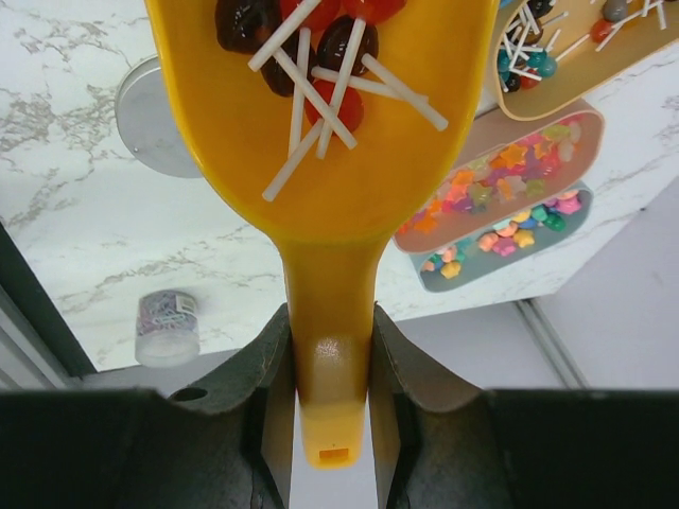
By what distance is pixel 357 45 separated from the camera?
0.081 meters

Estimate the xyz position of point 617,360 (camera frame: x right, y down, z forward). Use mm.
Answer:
(418, 156, 613)

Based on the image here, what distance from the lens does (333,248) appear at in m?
0.092

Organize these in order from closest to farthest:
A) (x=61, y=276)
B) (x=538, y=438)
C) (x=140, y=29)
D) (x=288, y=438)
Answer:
(x=538, y=438) → (x=288, y=438) → (x=140, y=29) → (x=61, y=276)

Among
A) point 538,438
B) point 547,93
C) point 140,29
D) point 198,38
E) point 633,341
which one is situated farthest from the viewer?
point 633,341

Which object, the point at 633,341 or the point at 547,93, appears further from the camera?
the point at 633,341

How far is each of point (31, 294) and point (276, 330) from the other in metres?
0.366

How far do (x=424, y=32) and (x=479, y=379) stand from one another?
659 mm

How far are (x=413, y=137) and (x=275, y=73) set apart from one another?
0.031 metres

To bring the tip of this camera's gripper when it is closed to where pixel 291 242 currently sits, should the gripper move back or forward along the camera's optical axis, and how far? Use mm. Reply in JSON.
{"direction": "back", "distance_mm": 60}

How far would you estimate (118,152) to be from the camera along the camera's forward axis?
275 millimetres

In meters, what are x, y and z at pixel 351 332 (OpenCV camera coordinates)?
(0.004, 0.020, 0.108)

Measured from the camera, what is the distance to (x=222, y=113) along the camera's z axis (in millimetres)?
82

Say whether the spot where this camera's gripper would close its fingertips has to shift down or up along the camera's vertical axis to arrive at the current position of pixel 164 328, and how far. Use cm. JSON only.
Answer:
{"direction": "down", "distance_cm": 4.7}

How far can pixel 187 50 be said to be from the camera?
7.5cm

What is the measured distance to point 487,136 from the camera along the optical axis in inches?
12.69

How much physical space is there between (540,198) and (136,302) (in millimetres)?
402

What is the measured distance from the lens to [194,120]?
0.258ft

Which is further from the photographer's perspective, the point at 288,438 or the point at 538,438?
the point at 288,438

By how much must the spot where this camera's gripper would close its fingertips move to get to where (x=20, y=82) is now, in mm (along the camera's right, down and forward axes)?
(-172, -116, 76)

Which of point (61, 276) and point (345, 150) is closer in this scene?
point (345, 150)

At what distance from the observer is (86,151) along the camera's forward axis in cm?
26.8

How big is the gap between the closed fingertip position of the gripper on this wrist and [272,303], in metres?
0.343

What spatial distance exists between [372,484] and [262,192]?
1.808 feet

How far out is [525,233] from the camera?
0.469 meters

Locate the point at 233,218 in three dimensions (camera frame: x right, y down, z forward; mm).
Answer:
(-89, -31, 355)

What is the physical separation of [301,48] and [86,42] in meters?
0.202
